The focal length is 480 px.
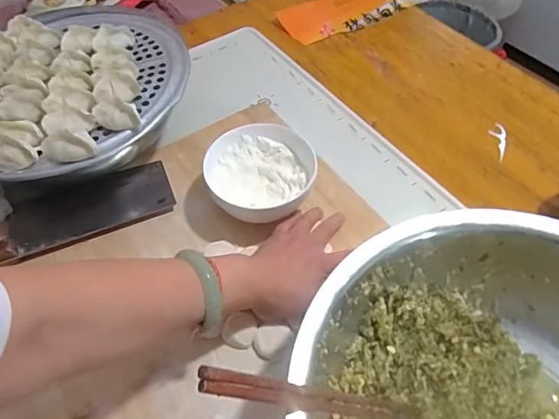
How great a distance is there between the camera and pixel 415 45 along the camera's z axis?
816mm

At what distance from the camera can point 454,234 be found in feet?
1.45

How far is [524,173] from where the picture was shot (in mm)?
649

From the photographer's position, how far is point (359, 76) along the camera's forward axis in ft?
2.50

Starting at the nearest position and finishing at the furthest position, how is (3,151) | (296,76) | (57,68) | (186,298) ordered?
1. (186,298)
2. (3,151)
3. (57,68)
4. (296,76)

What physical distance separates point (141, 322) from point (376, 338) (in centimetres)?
21.5

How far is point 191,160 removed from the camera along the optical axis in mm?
633

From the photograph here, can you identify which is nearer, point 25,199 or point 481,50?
point 25,199

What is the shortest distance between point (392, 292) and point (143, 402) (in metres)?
0.25

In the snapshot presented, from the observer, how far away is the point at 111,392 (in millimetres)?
461

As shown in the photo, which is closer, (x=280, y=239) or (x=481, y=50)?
(x=280, y=239)

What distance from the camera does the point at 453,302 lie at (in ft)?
1.57

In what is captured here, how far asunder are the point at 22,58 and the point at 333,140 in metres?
0.43

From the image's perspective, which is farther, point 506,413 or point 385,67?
point 385,67

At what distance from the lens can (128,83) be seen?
0.56m

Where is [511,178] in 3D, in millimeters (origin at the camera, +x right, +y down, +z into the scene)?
(304, -43, 645)

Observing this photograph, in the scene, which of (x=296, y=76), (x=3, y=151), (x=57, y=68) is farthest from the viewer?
(x=296, y=76)

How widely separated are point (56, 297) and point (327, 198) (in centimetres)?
35.8

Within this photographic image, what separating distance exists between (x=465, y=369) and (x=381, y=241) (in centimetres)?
14.1

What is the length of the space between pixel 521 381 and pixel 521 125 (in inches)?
15.04

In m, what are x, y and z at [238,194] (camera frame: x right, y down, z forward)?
(-0.050, -0.018, 0.582)

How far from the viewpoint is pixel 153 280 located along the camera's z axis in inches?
14.50

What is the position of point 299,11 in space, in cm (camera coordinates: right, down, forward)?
(3.6, -36.9, 87.6)
